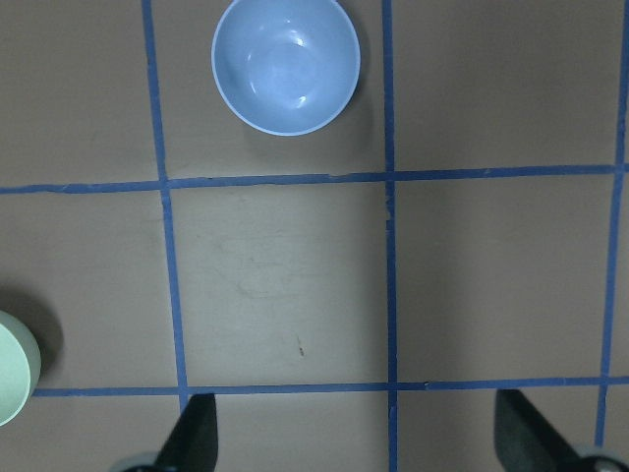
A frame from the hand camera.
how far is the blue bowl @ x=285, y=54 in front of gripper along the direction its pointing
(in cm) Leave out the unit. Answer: 31.8
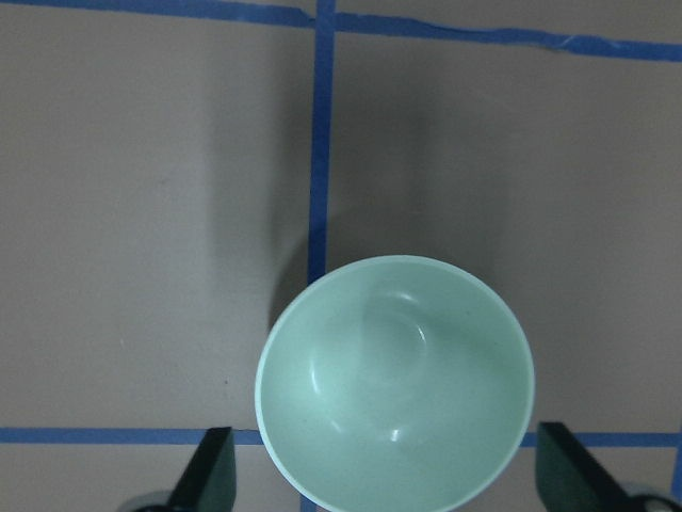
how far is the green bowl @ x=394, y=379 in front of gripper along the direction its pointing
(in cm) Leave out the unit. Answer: 12.3
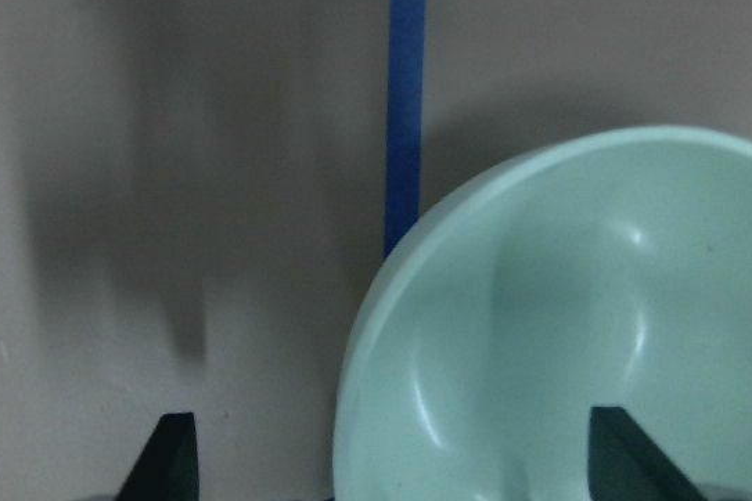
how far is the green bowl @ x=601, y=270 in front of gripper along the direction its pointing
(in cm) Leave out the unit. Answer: 3.2
